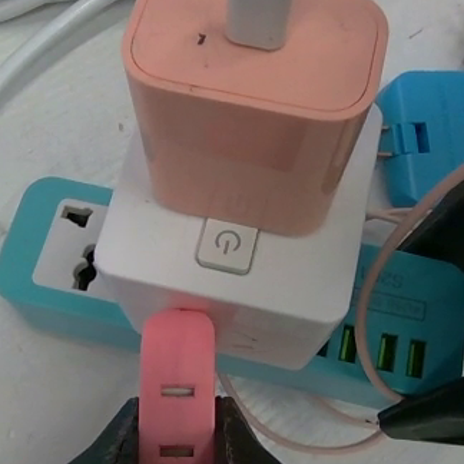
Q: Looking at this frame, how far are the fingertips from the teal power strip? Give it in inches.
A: 3 inches
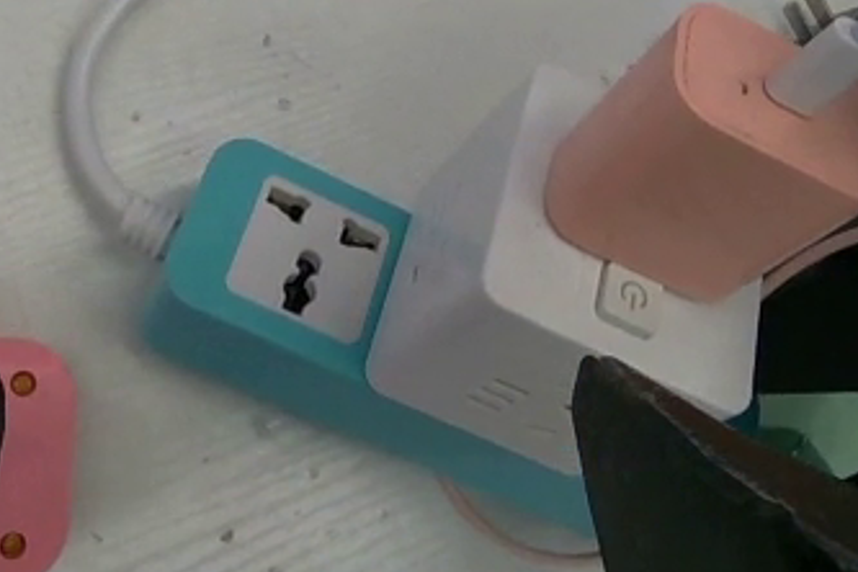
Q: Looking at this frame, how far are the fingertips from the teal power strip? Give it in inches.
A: 3 inches
